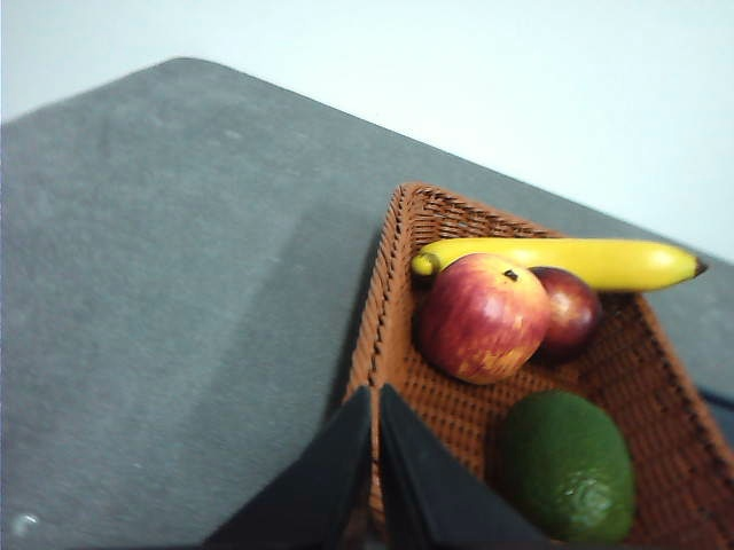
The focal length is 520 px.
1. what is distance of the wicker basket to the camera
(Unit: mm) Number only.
333
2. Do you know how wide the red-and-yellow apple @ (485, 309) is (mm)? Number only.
66
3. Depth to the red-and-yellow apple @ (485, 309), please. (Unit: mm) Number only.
275
